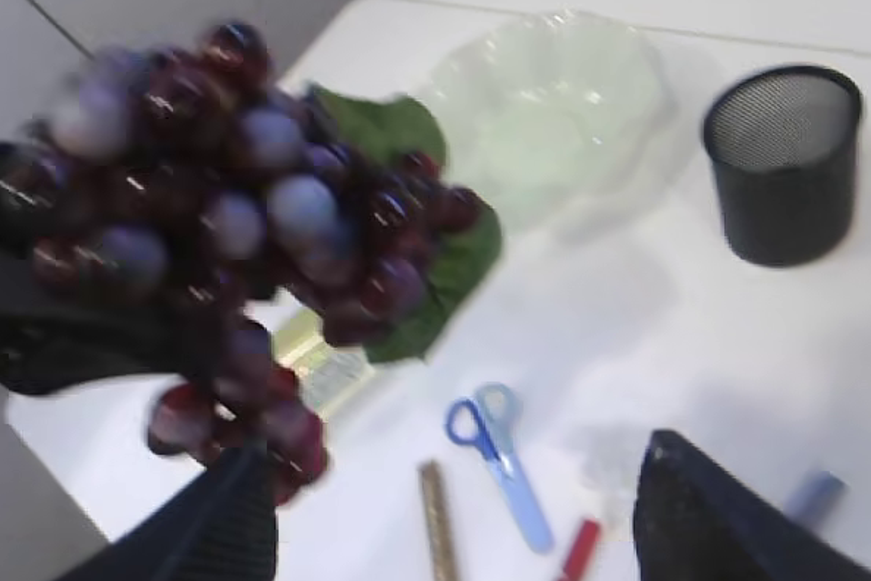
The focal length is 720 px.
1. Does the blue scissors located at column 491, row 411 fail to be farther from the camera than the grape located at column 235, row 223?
no
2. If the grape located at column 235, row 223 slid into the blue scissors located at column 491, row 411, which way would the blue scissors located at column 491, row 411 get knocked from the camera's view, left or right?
right
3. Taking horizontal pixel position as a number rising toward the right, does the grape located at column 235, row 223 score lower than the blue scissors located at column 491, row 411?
yes
